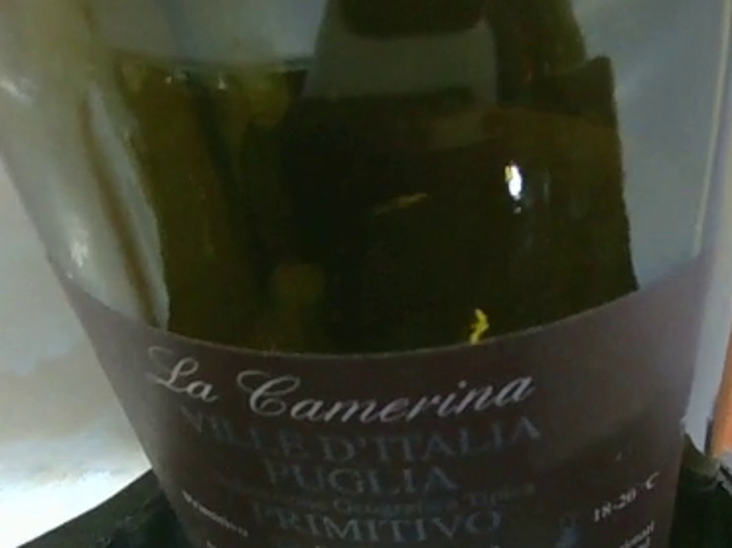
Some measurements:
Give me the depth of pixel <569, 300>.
6.8 cm.

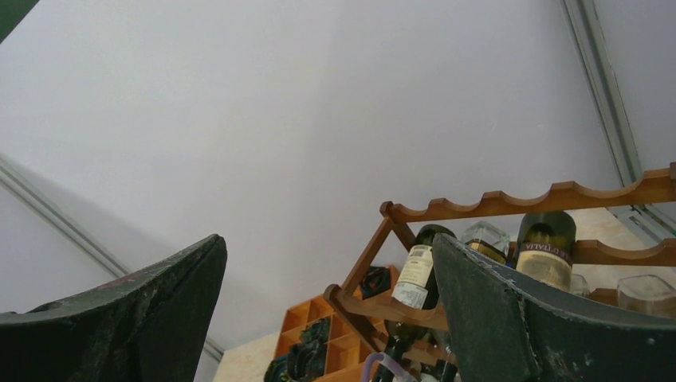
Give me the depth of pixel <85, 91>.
73.4 cm.

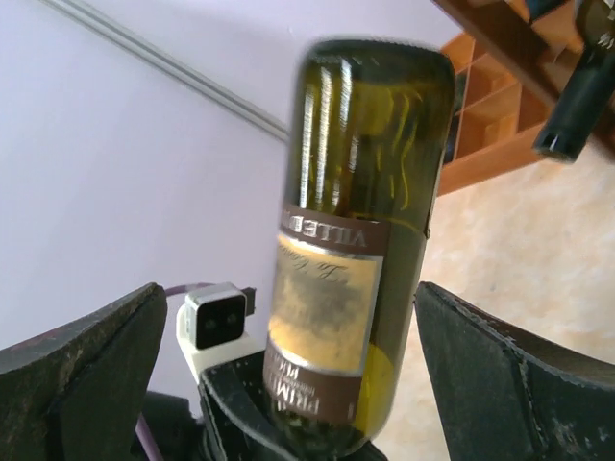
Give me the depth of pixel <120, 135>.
81.4 cm.

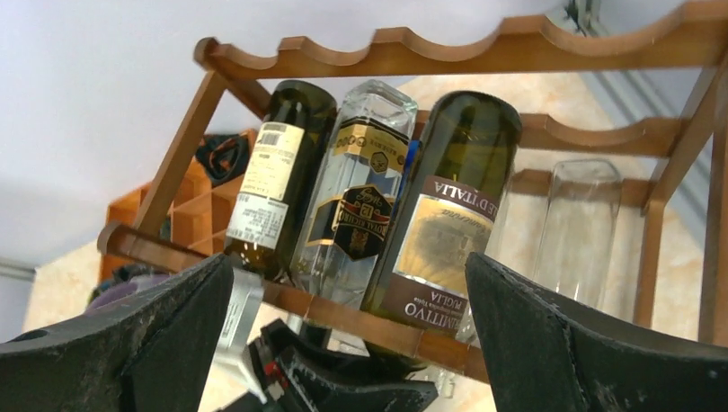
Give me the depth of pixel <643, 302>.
35.8 cm.

